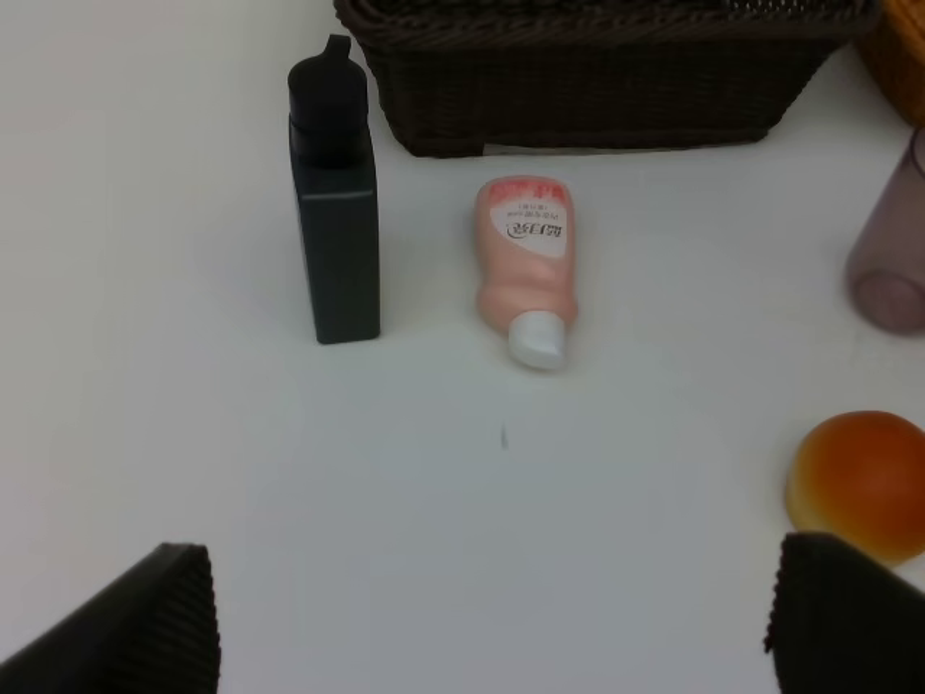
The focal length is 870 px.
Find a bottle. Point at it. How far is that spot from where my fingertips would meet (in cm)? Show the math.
Where the fingertips would meet: at (494, 567), depth: about 12.4 cm
Bottle: at (333, 158), depth: about 36.9 cm
Ahead = object depth - fingertip depth = 36.9 - 12.4 = 24.5 cm
Right of the fingertips: about -6.1 cm
Down from the fingertips: about -11.2 cm
Distance = sqrt(ahead^2 + right^2 + down^2) = sqrt(24.5^2 + (-6.1)^2 + (-11.2)^2) = 27.6 cm
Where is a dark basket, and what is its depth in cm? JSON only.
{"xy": [477, 75], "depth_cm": 47.4}
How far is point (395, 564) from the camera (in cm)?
38.2
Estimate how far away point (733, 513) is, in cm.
40.8
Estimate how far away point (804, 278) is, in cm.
49.5
